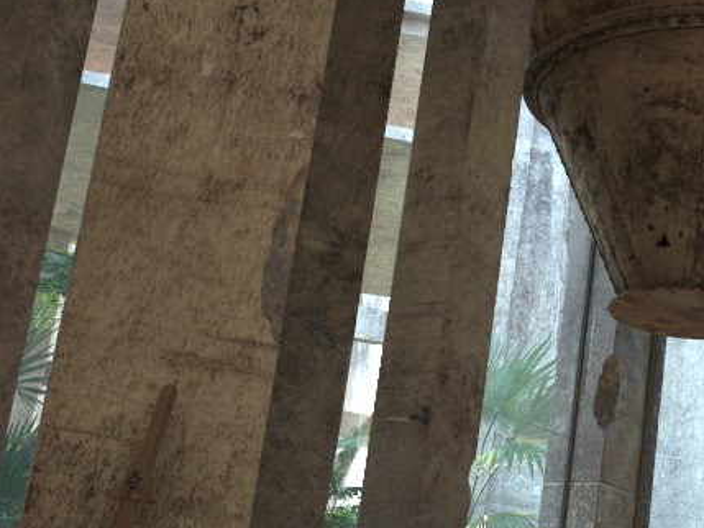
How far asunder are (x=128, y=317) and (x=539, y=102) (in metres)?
4.45

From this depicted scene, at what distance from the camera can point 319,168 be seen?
8083mm

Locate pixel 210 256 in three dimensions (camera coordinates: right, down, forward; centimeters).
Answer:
(-41, -2, 417)

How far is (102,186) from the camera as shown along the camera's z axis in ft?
13.8

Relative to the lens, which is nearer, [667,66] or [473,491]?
[667,66]

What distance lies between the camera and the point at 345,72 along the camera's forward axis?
8.27 m

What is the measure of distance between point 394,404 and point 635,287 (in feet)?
7.13

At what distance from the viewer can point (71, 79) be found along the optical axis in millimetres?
5996

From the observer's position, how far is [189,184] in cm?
423

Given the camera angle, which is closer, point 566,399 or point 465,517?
point 465,517

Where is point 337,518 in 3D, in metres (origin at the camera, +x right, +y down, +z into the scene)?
(-0.46, 7.85, 43.96)

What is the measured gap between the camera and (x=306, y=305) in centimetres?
786

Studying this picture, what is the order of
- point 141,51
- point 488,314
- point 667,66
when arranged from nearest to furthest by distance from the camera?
point 141,51 < point 488,314 < point 667,66

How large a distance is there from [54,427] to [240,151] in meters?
0.98

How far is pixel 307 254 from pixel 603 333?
9.86ft

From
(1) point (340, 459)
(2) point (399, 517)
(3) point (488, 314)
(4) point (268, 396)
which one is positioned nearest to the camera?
(4) point (268, 396)

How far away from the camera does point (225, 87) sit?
4335 mm

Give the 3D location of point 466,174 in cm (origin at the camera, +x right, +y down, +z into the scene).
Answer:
(46, -36, 589)

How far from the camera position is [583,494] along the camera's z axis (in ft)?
32.1

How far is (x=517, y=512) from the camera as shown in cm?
4354

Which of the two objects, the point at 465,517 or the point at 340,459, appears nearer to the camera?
the point at 465,517

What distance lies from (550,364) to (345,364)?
39.2m

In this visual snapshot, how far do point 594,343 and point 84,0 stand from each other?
521 centimetres
